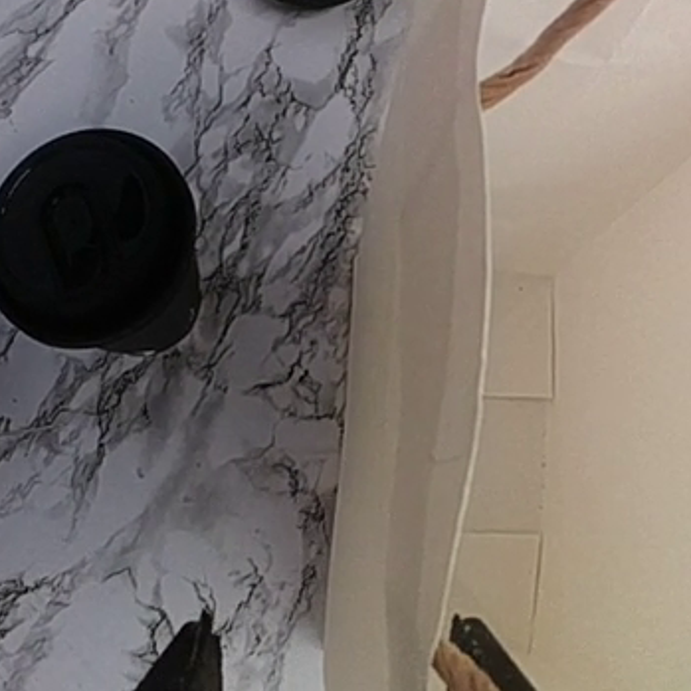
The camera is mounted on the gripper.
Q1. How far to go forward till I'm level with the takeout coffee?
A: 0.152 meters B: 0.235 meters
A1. A

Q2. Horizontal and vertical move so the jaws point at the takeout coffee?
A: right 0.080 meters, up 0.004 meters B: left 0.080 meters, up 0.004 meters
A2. B

